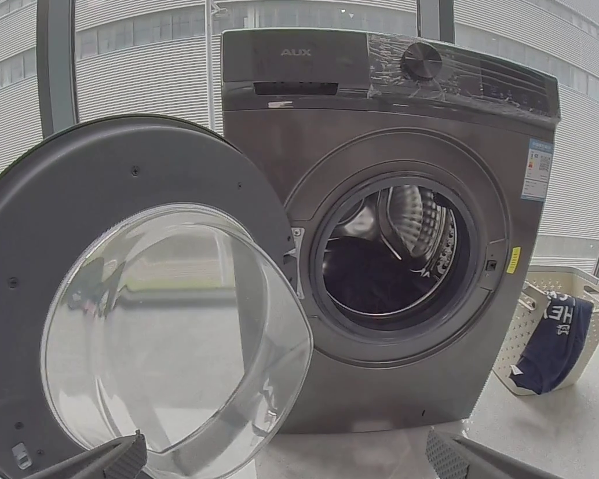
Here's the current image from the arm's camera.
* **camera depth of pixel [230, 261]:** 32cm
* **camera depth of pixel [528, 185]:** 48cm
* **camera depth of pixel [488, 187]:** 49cm
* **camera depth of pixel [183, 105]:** 113cm
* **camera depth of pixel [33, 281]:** 17cm
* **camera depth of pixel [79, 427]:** 19cm
